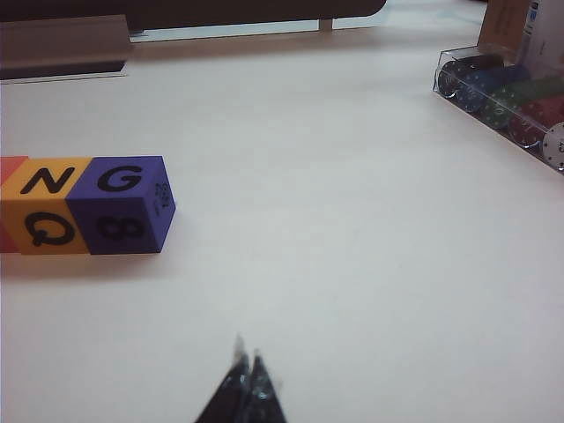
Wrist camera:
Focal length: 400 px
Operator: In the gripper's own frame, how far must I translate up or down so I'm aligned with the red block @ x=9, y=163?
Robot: Move 1.7 inches down.
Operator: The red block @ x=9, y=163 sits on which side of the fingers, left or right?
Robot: Left!
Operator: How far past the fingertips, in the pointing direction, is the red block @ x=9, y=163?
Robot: 8.0 inches from the fingertips.
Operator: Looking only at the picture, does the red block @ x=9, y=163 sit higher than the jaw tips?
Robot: Yes.
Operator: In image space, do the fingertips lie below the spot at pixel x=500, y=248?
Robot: Yes.
